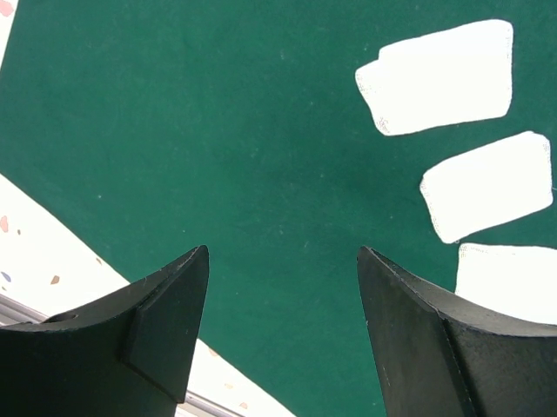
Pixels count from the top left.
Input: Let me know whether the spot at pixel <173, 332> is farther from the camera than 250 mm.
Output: no
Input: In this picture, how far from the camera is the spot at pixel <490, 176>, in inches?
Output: 7.8
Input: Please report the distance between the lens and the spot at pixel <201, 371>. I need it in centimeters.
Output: 32.0
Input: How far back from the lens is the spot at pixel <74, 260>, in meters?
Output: 0.319
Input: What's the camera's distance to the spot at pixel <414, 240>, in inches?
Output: 8.9
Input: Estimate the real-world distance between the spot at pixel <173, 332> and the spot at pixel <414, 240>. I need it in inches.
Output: 6.8
